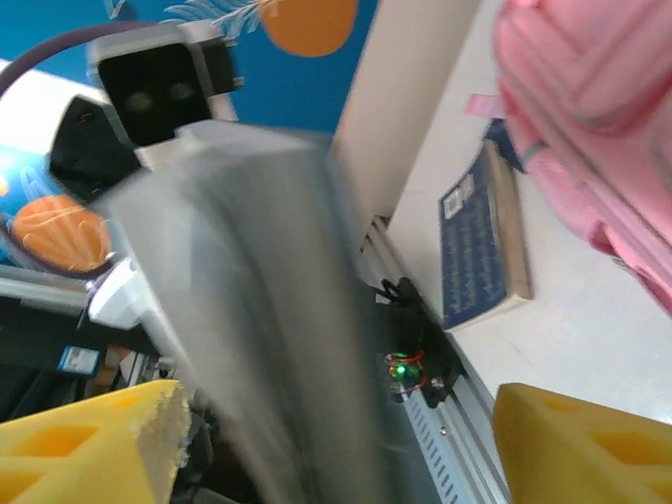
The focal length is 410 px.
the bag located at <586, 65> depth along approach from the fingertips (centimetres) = 20.5
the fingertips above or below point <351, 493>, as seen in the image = above
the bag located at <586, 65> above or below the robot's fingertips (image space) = above
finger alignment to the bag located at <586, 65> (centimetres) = right: 15.0, up: 6.2
